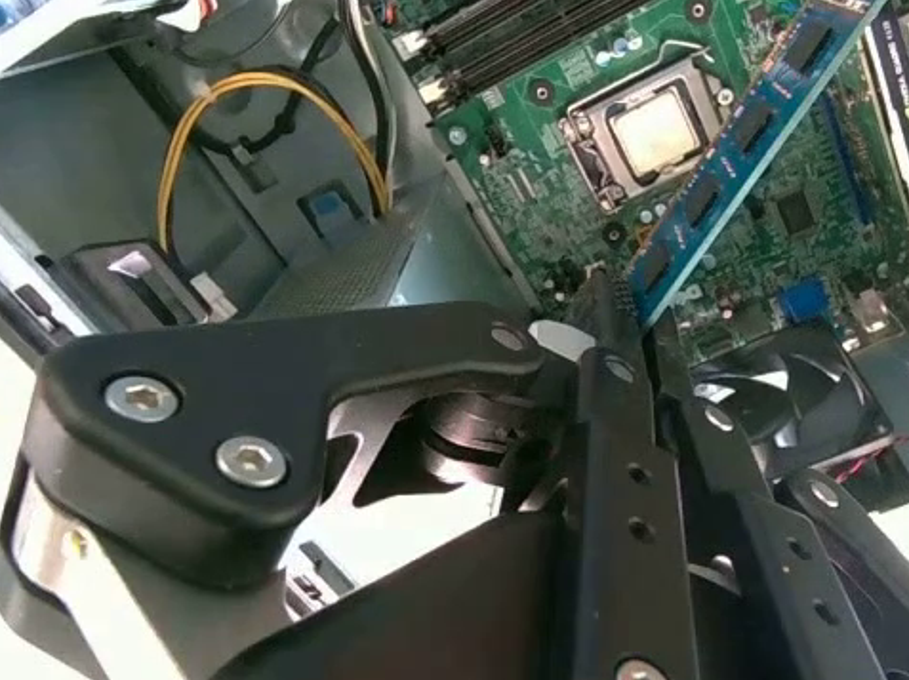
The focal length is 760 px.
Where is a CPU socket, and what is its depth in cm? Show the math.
Location: (637, 134)
Edge pixels: (579, 164), (715, 92)
Apparent size = √((715 − 579)² + (164 − 92)²) = 154 px
Actual size ≈ 6.8 cm
Distance = focal length × actual size / apparent size = 760 × 6.8 / 154 = 33.6 cm
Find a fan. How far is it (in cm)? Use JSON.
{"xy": [803, 404], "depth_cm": 30.1}
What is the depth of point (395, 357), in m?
0.101
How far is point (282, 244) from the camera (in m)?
0.381
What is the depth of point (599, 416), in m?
0.106
